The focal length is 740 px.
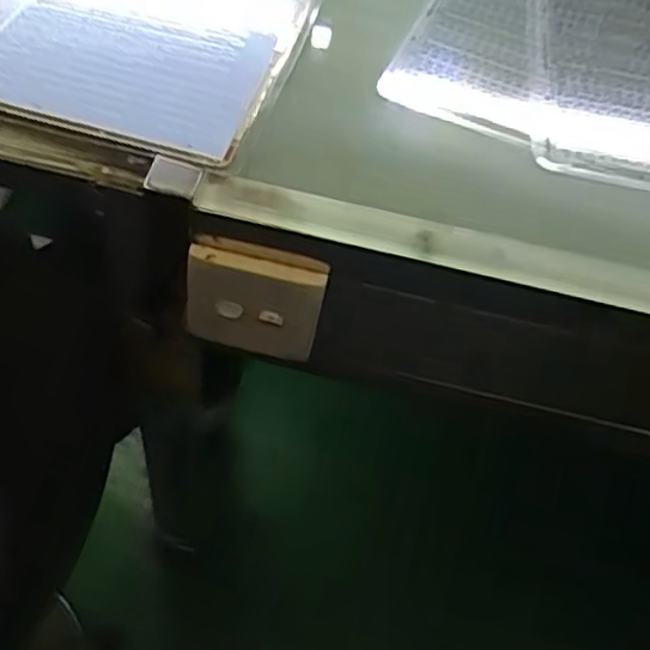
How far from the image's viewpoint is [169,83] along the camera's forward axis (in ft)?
2.622

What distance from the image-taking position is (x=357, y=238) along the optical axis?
425mm

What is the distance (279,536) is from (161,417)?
62.3 centimetres

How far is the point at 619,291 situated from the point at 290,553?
0.977m

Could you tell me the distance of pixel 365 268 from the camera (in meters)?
0.446

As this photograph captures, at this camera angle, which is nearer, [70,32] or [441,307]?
[441,307]

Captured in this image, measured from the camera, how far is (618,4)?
599 mm

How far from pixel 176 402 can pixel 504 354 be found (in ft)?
1.241

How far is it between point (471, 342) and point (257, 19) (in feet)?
2.096

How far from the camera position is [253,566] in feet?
4.236

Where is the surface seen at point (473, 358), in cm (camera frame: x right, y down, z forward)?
(9.8, 2.3, 50.3)

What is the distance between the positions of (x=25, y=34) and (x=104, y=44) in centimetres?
8.5

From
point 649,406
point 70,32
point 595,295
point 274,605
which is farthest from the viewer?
point 274,605

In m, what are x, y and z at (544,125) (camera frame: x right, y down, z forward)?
(0.245, -0.225, 0.875)

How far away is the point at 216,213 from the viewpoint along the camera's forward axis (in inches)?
16.89

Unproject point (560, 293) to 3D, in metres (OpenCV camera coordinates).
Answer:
(0.131, -0.017, 0.429)

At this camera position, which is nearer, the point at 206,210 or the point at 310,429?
the point at 206,210

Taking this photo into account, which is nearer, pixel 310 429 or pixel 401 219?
pixel 401 219

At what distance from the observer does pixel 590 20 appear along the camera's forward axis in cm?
58.6

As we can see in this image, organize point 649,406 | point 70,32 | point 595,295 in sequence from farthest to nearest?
1. point 70,32
2. point 649,406
3. point 595,295

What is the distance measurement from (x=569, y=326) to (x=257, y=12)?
668 millimetres

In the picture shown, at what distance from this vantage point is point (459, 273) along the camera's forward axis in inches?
16.91

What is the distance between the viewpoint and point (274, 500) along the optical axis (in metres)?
1.328
